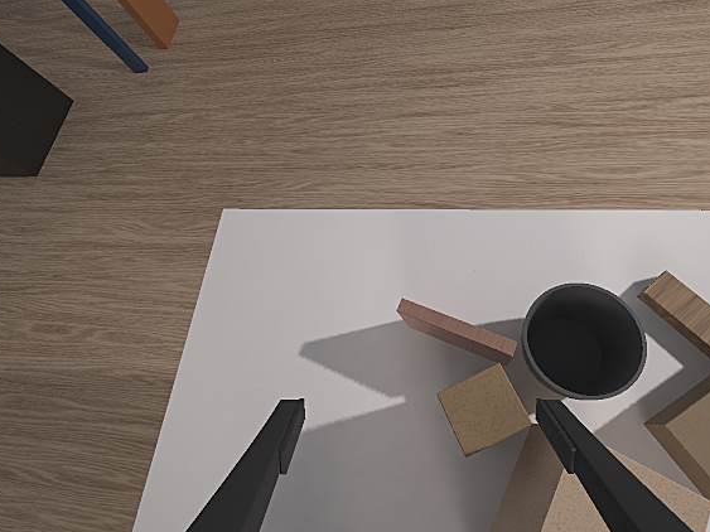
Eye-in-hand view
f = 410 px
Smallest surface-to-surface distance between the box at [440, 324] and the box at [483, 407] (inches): 0.6
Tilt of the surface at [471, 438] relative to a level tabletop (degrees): 0
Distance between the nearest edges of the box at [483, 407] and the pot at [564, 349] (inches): 1.2
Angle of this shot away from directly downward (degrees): 25
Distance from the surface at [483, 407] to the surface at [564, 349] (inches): 7.1
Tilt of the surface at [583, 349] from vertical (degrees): 90
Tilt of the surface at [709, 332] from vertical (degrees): 90
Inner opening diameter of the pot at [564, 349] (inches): 3.9
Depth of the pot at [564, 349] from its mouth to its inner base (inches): 3.4
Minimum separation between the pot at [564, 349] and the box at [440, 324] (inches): 0.2
